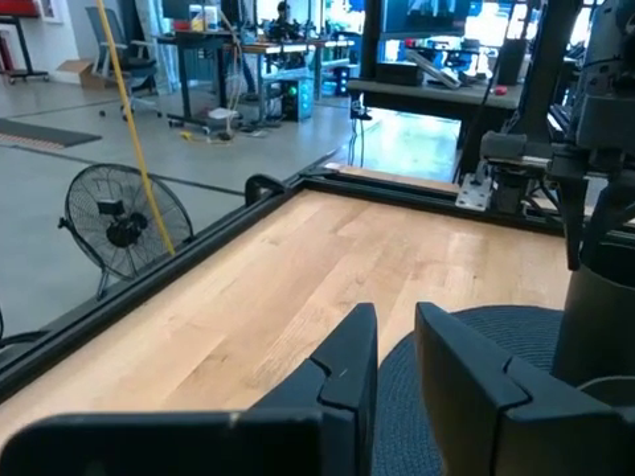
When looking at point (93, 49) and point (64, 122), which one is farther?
point (93, 49)

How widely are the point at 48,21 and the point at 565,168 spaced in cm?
717.1

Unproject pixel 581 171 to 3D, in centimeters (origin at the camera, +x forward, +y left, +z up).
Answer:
(30.3, -19.6, 5.0)

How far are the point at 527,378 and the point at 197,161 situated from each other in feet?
13.145

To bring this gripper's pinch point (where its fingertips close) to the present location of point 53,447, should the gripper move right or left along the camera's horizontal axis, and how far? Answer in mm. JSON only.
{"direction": "left", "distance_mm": 41}

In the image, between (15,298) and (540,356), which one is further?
(15,298)

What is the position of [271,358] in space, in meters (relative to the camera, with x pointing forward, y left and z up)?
(0.410, 0.043, -0.115)

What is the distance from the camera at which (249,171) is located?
367.5cm

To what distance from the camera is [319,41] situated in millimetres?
5026

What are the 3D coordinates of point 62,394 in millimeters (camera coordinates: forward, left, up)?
(368, 210, -130)

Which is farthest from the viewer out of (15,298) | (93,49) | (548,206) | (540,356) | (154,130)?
(93,49)

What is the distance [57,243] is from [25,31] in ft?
16.657

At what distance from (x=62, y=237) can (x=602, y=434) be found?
2.895 m

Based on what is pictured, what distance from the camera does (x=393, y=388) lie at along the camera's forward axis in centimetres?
37.3

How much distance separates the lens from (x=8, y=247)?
2.406m

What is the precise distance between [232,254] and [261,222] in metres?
0.105

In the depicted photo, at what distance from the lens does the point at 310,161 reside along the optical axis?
3930 millimetres

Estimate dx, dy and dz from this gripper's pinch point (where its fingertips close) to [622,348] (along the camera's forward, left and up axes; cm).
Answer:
(19.7, -21.3, -6.4)

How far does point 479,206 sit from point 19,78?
7.553 metres

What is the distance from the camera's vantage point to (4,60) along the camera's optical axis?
6073 millimetres

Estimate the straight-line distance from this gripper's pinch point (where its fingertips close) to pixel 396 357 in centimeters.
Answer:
31.9

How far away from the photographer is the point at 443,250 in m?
0.611

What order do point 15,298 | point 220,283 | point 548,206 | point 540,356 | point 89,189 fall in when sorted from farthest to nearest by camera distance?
point 15,298 > point 89,189 > point 548,206 > point 220,283 > point 540,356

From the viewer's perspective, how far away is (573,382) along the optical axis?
345mm

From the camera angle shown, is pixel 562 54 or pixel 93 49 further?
pixel 93 49

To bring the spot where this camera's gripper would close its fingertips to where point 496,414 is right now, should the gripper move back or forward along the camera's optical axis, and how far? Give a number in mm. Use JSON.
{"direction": "back", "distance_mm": 51}

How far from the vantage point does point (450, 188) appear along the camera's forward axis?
819mm
